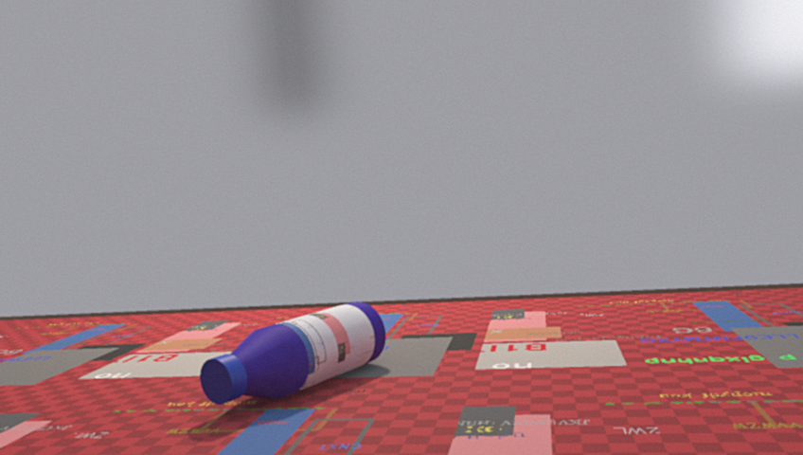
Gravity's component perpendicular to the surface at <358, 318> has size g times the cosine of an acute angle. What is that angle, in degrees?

approximately 48 deg

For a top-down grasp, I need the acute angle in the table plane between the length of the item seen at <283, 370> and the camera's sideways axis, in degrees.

approximately 55 deg

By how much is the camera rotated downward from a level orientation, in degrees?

approximately 4 deg

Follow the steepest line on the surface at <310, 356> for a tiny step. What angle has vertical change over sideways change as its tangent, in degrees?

approximately 83 deg

